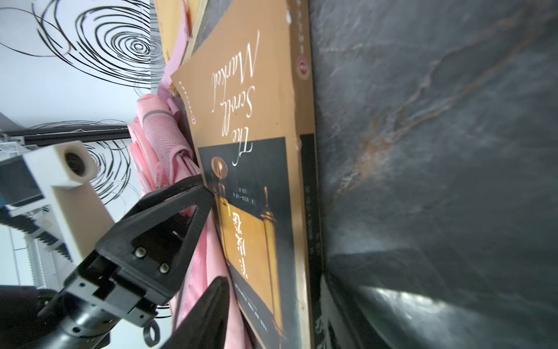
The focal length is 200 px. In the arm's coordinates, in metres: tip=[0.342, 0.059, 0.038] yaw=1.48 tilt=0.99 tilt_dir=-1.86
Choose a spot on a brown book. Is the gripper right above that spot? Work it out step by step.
Brown book: pixel (243, 84)
Going straight down, the gripper lands at: (289, 273)
Offset right in the picture ~ -0.038 m
Offset up in the picture ~ 0.088 m
Picture right, in the arm's axes = (cos(yaw), sin(yaw)) = (cos(1.48), sin(1.48)) = (0.091, 0.996)
Picture up, in the arm's axes = (-sin(yaw), cos(yaw)) = (-0.996, 0.091)
Move = offset right * picture right + offset up * picture up = -0.038 * (0.091, 0.996) + 0.088 * (-0.996, 0.091) = (-0.091, -0.030) m
Goal = tip + move = (0.342, 0.059) + (-0.091, -0.030) = (0.251, 0.029) m
Length of the move = sqrt((-0.091)**2 + (-0.030)**2) = 0.096 m
Lined up (within 0.02 m)? 0.096 >= 0.02, so no
